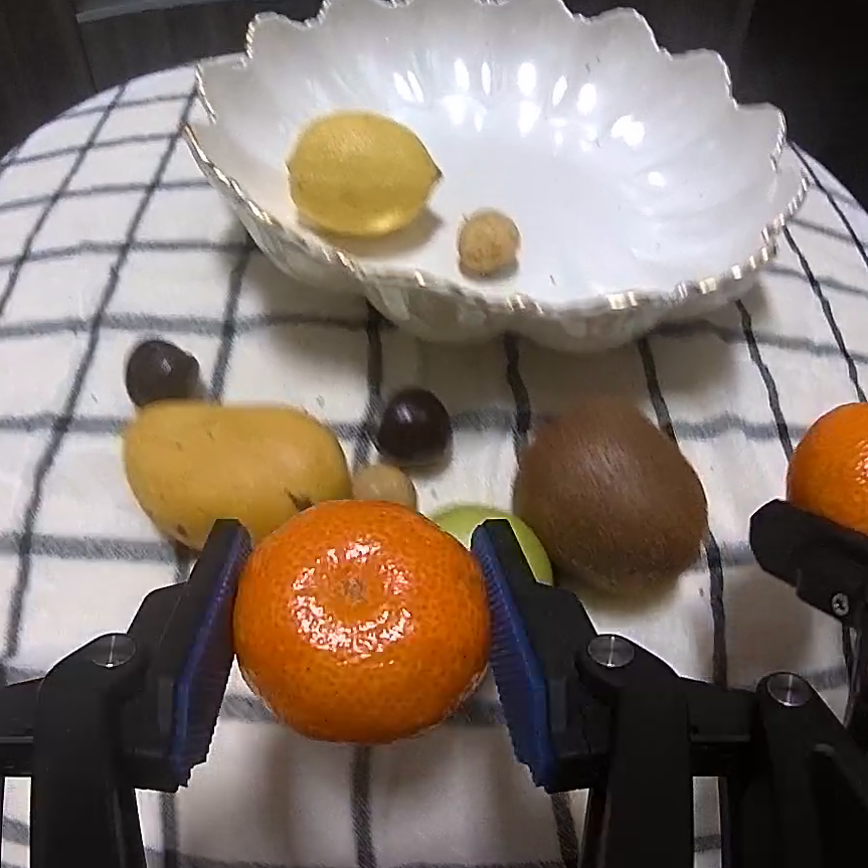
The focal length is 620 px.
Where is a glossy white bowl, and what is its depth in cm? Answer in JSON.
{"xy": [649, 191], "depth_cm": 29.6}
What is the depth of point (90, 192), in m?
0.32
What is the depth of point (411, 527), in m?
0.10
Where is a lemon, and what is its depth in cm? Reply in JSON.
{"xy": [358, 173], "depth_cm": 24.3}
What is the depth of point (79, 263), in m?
0.29
